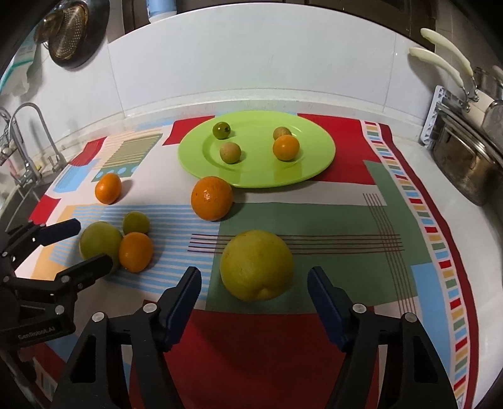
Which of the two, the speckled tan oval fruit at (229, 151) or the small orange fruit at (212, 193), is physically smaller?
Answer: speckled tan oval fruit
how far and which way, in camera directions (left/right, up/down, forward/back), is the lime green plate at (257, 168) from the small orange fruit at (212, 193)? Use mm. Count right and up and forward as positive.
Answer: +40, +39, +68
